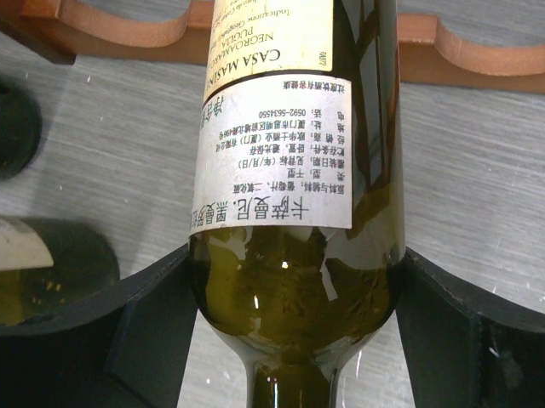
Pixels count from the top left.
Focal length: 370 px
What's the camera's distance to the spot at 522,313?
7.5 centimeters

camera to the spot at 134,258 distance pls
22.4 centimeters

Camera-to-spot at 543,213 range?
18.5 centimeters

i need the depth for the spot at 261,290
9.6 centimeters

